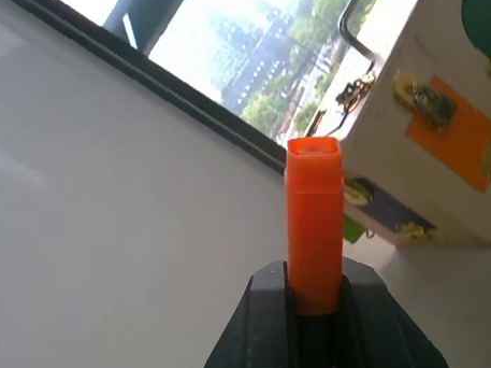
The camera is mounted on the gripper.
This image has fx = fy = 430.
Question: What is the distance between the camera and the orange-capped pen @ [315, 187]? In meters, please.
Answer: 0.080 meters

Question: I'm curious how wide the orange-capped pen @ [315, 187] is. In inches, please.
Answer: 0.4 inches

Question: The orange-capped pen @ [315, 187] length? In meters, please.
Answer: 0.035 meters

